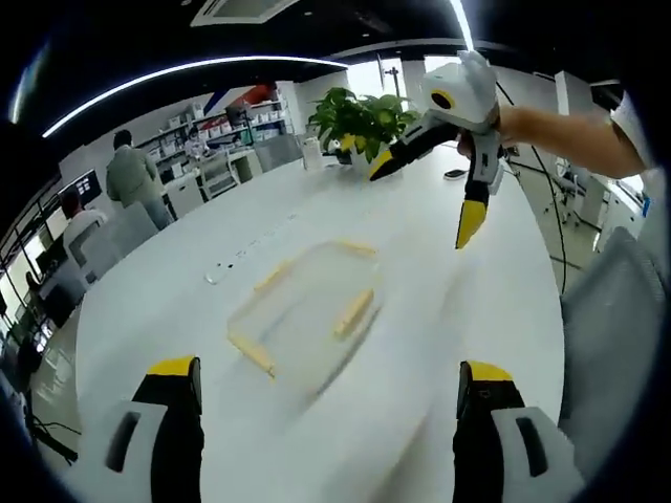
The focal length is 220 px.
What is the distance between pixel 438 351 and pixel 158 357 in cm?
40.8

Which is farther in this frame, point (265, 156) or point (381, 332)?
point (265, 156)

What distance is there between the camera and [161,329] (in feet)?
0.982

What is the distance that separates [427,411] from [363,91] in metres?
7.161

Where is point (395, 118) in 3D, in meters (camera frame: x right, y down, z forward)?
(0.201, -0.443, 0.577)

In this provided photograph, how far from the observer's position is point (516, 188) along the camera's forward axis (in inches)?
22.25

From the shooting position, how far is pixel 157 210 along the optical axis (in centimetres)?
163.1

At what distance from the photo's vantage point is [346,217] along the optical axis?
0.516 metres

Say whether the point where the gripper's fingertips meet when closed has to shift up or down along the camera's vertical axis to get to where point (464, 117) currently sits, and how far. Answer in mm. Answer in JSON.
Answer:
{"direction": "up", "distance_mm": 192}

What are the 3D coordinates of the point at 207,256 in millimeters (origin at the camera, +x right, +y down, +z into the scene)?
(-301, -8, 476)

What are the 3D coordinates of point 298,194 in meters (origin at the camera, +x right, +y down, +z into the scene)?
(-0.111, -0.214, 0.705)

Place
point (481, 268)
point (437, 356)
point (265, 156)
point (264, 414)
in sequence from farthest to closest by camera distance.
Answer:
point (265, 156) > point (481, 268) > point (437, 356) > point (264, 414)

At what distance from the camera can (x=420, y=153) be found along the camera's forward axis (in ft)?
0.784

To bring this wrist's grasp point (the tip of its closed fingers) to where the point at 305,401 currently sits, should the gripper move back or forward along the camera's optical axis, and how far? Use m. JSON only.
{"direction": "forward", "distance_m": 0.074}

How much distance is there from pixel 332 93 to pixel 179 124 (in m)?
5.457

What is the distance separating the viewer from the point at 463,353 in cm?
20.8

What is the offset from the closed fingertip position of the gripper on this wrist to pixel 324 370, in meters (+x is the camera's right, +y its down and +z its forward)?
(-0.006, 0.074, 0.103)

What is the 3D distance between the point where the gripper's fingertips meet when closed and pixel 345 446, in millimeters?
131

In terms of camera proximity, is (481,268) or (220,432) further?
(481,268)

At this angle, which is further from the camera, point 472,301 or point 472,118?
point 472,301

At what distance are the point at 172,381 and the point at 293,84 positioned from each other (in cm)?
816.8

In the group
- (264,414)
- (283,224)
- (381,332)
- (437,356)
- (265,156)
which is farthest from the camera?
(265,156)

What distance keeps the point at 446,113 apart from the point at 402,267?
240 mm

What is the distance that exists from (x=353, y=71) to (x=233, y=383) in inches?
295.53

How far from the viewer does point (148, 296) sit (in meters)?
0.386

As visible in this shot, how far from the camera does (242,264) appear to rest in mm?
422

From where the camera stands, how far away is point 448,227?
16.54 inches
